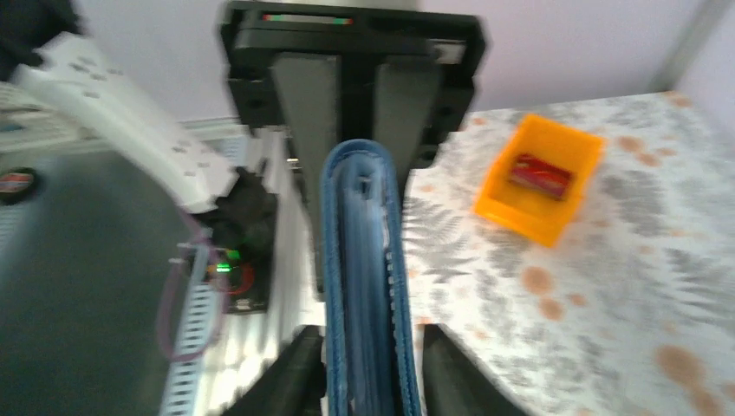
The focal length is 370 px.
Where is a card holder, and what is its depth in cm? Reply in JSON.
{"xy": [371, 368], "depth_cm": 8.2}
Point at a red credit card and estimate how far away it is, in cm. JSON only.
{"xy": [536, 175], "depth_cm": 58.0}
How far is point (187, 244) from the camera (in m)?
0.566
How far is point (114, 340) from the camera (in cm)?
49.2
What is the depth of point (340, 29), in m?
0.131
